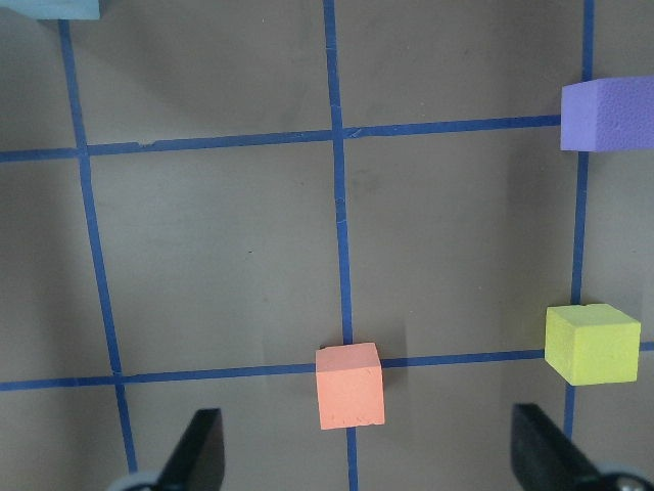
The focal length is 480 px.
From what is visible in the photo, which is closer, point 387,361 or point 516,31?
point 516,31

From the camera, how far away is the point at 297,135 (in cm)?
44.6

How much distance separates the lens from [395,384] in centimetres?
49.9

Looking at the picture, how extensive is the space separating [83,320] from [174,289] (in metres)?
0.100

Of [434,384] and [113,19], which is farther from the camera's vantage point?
[434,384]

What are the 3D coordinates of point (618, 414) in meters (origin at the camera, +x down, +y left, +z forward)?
(0.182, -0.311, 0.508)

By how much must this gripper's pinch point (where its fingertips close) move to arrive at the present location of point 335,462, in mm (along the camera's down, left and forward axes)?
(179, 5, 358)

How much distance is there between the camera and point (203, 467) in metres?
0.124

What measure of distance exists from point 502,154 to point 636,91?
11.6 centimetres

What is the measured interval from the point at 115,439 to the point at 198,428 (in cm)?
45.3

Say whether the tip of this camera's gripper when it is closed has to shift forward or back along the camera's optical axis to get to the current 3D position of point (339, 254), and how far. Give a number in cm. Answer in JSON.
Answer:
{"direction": "forward", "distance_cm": 31.0}

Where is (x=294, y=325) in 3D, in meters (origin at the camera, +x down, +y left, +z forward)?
(0.082, 0.035, 0.485)

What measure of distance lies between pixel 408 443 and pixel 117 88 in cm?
46.1

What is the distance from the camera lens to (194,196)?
1.500ft

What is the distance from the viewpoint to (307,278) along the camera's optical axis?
47.5 centimetres

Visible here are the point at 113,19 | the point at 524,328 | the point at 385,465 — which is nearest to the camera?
the point at 113,19

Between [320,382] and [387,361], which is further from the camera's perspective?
[387,361]

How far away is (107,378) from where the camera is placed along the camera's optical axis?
49.5cm

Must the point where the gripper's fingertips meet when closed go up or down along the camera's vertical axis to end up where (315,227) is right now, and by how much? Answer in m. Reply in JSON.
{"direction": "up", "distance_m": 0.075}

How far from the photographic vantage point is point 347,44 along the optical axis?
43.0 centimetres

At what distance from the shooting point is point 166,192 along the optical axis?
1.498 feet

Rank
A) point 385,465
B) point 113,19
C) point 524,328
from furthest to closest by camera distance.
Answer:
point 385,465, point 524,328, point 113,19

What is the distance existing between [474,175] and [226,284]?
0.265 m

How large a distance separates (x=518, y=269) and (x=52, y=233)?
0.461 metres

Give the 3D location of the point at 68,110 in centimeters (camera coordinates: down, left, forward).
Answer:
(-12.5, 24.2, 44.0)

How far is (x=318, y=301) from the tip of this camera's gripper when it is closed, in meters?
0.321

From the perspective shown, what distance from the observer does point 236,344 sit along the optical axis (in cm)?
48.8
